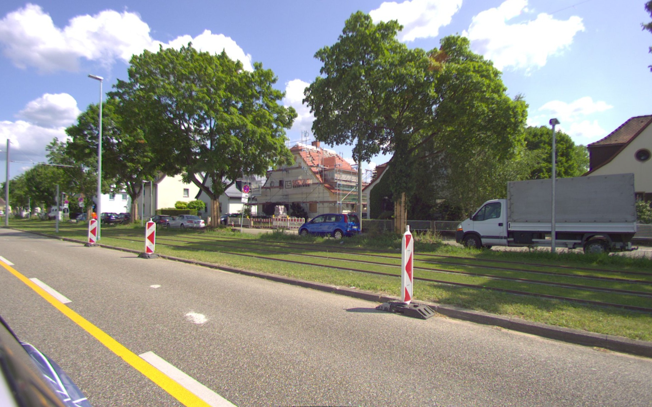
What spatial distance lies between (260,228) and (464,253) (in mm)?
25484

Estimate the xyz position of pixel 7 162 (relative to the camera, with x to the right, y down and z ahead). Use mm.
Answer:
(-37199, -4540, 40176)

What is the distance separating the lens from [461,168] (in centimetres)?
2178

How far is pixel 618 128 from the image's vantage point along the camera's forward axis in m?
24.1

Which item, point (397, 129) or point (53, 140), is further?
point (53, 140)

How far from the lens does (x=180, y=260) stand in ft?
34.4

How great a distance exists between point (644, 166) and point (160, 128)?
3139 cm

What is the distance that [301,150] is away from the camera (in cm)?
3892

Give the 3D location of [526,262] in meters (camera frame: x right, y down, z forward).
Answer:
(6.47, 1.84, 10.66)

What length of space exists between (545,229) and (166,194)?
61.0 meters

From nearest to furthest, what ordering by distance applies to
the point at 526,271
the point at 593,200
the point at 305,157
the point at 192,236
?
the point at 526,271
the point at 593,200
the point at 192,236
the point at 305,157

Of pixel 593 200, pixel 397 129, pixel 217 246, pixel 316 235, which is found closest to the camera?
pixel 593 200

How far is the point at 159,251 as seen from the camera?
12990mm

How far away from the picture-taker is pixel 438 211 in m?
23.9

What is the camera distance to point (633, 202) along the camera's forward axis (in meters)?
10.9

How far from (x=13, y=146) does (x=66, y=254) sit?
40909mm

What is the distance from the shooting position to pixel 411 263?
10.5m

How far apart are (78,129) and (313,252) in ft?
111

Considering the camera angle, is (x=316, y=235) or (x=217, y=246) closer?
(x=217, y=246)

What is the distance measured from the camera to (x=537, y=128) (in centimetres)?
4171

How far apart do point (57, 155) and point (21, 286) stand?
165 feet

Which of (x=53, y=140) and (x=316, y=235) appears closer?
(x=316, y=235)

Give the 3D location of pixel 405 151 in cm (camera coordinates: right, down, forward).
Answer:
(410, -239, 1636)
